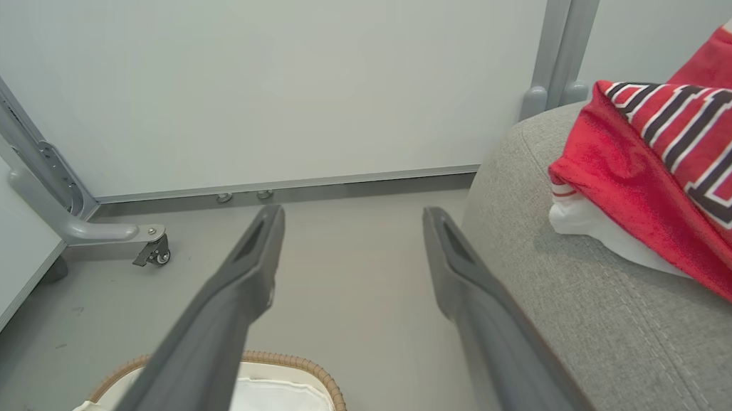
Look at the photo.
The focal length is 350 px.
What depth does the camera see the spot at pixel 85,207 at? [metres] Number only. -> 0.731
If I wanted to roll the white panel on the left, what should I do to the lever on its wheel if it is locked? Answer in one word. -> Release
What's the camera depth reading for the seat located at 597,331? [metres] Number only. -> 0.225
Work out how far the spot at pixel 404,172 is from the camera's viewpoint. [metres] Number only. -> 0.725
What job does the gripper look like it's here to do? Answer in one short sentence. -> It seems to be tidying up clothing, perhaps by moving it into the lined basket.
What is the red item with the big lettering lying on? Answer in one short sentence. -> It is lying on the grey upholstered seat.
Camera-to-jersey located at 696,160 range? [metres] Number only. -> 0.179
